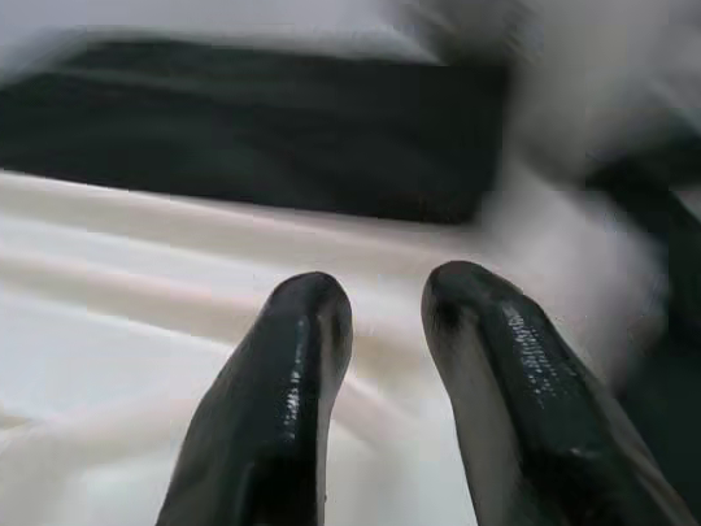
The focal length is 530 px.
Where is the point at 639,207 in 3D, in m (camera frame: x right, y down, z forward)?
(0.156, -0.030, 0.289)

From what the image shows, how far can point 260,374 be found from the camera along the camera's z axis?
0.06m

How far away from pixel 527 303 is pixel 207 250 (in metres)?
0.21

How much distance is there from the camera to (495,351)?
0.07 m

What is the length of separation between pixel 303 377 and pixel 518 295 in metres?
0.03

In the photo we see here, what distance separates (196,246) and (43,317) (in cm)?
7.4

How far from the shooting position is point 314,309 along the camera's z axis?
0.08m

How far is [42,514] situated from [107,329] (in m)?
0.07

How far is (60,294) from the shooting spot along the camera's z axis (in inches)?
9.46

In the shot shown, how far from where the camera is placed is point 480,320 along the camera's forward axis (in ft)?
0.23

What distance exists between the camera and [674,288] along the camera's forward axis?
0.24 meters

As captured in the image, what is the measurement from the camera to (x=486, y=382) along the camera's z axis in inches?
2.70

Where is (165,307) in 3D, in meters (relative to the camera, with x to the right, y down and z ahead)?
(-0.080, 0.019, 0.231)

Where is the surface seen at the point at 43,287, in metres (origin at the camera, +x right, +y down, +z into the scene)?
(-0.142, 0.011, 0.244)

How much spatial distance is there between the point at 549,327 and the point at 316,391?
32 millimetres

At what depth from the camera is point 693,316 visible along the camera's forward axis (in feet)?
0.76

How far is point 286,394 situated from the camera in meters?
0.06
